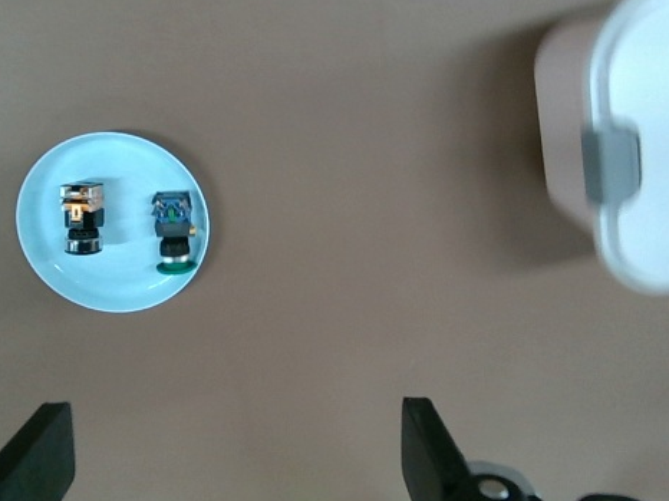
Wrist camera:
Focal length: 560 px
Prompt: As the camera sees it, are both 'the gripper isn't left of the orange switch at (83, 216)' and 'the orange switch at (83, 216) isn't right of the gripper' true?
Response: yes

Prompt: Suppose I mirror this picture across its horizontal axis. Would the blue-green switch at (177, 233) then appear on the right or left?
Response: left

